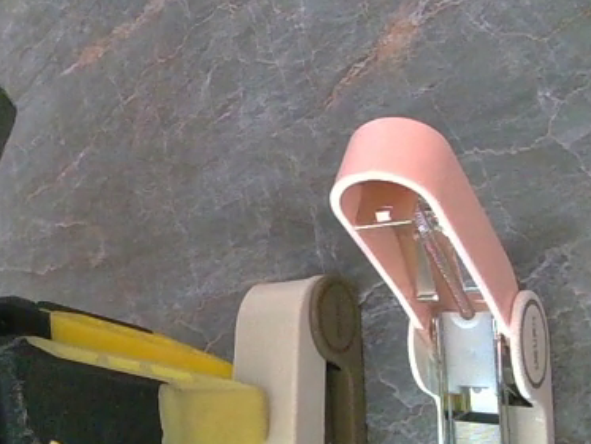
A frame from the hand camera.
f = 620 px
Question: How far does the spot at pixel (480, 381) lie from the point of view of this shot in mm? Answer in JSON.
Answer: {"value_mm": 150}

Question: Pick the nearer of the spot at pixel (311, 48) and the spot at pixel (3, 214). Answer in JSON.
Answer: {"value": "spot at pixel (311, 48)"}

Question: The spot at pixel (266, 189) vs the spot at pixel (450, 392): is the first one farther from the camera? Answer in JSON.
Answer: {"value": true}

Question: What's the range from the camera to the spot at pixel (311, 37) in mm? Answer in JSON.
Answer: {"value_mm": 220}

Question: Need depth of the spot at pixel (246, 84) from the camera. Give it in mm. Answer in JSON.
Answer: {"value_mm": 235}

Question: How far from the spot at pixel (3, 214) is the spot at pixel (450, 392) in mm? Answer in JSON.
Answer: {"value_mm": 265}

